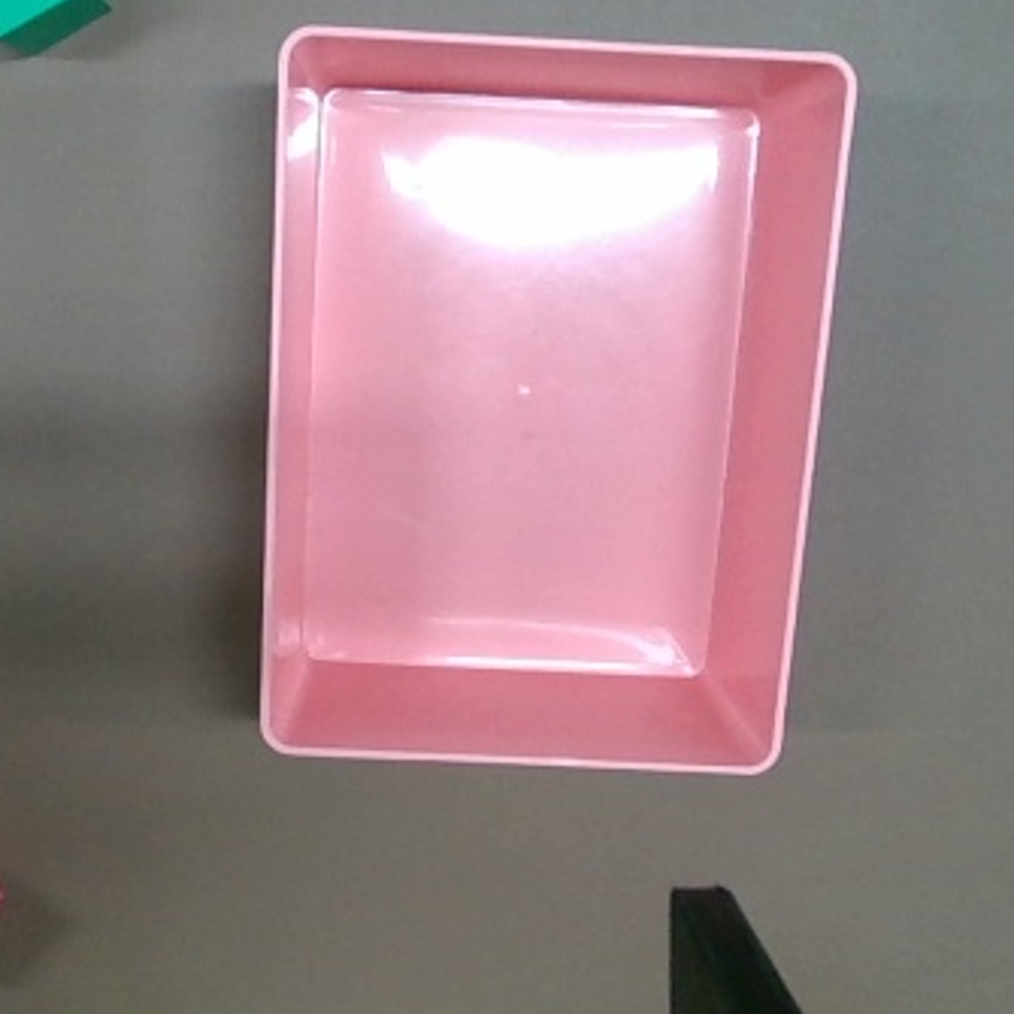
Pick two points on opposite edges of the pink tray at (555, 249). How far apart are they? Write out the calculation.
Actual size ~ 32.5 cm
Edge pixels: (539, 760), (569, 44)
Size in pixels = sqrt((569 - 539)**2 + (760 - 44)**2) = 717 px
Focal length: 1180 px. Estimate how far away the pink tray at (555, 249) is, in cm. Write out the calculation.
Depth = focal length * actual size / size in pixels = 1180 * 32.5 / 717 = 53.5 cm
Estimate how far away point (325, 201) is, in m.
0.588
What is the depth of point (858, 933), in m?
0.671
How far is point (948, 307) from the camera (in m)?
0.599
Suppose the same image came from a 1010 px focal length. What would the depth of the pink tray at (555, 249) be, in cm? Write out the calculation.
Depth = focal length * actual size / size in pixels = 1010 * 32.5 / 717 = 45.8 cm
